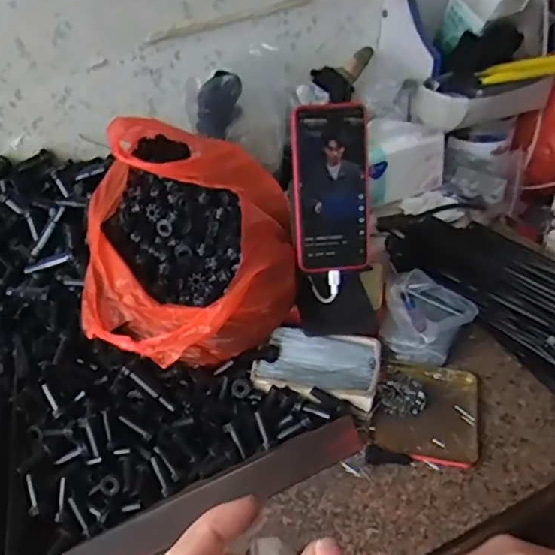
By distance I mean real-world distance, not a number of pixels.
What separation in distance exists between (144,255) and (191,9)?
15.68 inches

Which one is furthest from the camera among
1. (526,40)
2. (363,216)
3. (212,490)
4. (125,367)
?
(526,40)

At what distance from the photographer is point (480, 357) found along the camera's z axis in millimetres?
644

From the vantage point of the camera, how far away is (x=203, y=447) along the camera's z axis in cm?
54.2

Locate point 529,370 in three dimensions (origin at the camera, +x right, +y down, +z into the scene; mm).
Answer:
(262, 100, 613)

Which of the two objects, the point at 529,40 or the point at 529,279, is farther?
the point at 529,40

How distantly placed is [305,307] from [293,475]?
192mm

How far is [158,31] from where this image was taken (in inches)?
31.23

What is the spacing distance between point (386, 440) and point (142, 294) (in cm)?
28.0

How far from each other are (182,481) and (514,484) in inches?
11.91

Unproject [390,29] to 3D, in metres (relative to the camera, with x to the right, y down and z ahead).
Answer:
(0.169, -0.374, 0.946)

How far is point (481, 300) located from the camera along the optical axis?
0.666m

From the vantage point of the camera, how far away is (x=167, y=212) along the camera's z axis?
24.73 inches

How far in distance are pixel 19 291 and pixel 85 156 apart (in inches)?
11.63

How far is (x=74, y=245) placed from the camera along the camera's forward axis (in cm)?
65.3

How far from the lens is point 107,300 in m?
0.586

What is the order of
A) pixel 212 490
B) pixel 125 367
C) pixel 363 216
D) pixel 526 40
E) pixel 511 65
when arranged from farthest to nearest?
pixel 526 40
pixel 511 65
pixel 363 216
pixel 125 367
pixel 212 490

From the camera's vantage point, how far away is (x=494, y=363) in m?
0.636

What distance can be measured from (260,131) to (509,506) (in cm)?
56.0

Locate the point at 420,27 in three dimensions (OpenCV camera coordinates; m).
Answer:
(0.217, -0.380, 0.955)

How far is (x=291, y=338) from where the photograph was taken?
61.4 cm

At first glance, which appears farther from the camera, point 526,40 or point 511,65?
point 526,40

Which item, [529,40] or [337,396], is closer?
[337,396]
